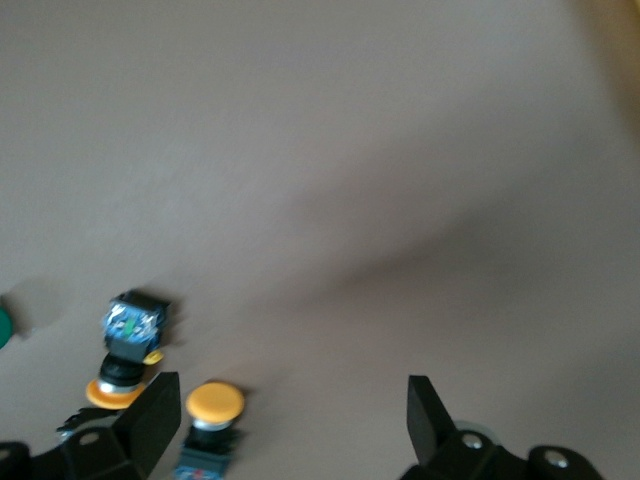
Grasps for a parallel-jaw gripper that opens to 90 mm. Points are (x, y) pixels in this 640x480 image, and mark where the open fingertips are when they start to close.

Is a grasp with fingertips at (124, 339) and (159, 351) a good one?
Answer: No

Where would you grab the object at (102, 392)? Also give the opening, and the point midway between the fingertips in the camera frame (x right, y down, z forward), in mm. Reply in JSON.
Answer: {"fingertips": [[86, 308], [182, 380]], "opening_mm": 88, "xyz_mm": [-139, 77, 287]}

